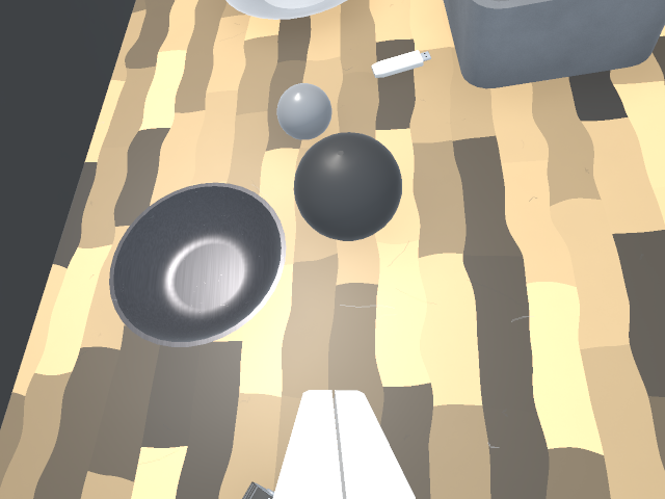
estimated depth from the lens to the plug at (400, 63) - 41.4 cm
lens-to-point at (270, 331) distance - 32.8 cm
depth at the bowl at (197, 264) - 35.4 cm
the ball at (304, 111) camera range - 36.6 cm
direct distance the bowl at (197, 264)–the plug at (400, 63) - 21.8 cm
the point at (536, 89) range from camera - 38.9 cm
